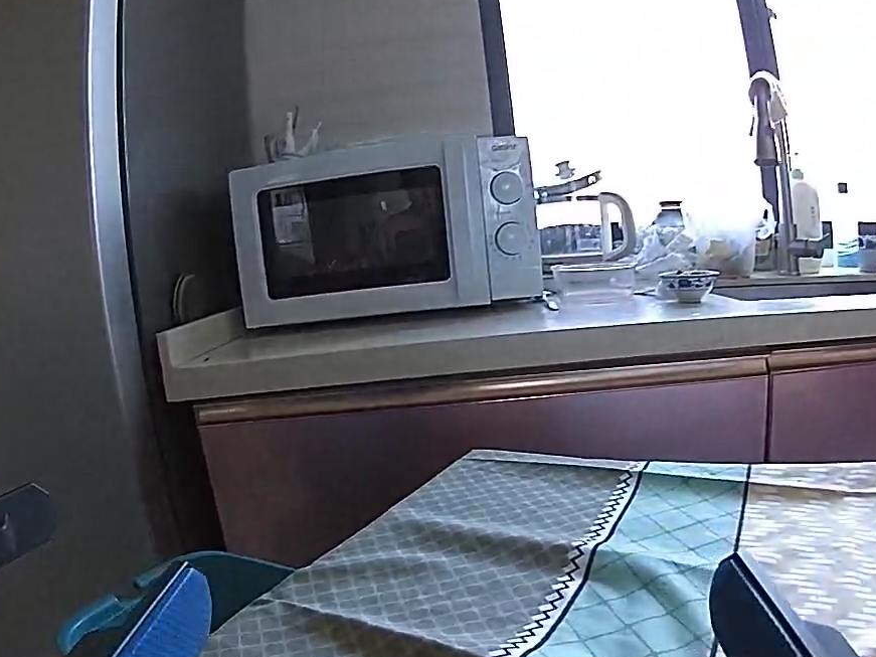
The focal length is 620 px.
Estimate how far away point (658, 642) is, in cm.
27.1
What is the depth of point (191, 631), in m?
0.097
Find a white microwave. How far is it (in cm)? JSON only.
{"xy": [421, 222], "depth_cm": 84.4}
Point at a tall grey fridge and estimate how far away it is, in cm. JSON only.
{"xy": [2, 141], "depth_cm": 54.6}
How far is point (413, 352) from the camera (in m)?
0.695
